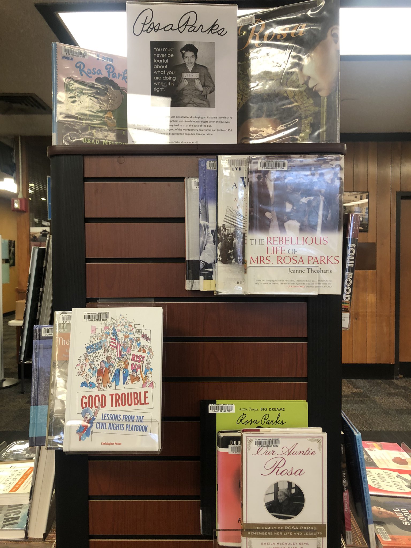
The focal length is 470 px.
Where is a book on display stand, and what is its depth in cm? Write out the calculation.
Pixel: (115, 380)
Edges: (109, 451), (122, 307)
Size in pixels = √((122 − 109)² + (451 − 307)²) = 145 px
Physical size ≈ 24.1 cm
Distance = focal length × physical size ÷ size in pixels = 470 × 24.1 ÷ 145 = 78.1 cm
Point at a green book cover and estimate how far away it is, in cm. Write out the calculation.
Pixel: (237, 421)
Edges: (201, 533), (267, 400)
Size in pixels = √((267 − 201)² + (533 − 400)²) = 148 px
Physical size ≈ 27.6 cm
Distance = focal length × physical size ÷ size in pixels = 470 × 27.6 ÷ 148 = 87.6 cm
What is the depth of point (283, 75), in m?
0.88
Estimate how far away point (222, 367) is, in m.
0.90
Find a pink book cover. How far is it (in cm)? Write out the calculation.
Pixel: (88, 97)
Edges: (80, 48), (96, 144)
Size in pixels = √((96 − 80)² + (144 − 48)²) = 97 px
Physical size ≈ 18.4 cm
Distance = focal length × physical size ÷ size in pixels = 470 × 18.4 ÷ 97 = 89.2 cm
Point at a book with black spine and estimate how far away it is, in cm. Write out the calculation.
Pixel: (349, 262)
Edges: (345, 329), (351, 213)
Size in pixels = √((351 − 345)² + (329 − 213)²) = 116 px
Physical size ≈ 21.5 cm
Distance = focal length × physical size ÷ size in pixels = 470 × 21.5 ÷ 116 = 87.1 cm
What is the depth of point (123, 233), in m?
0.90
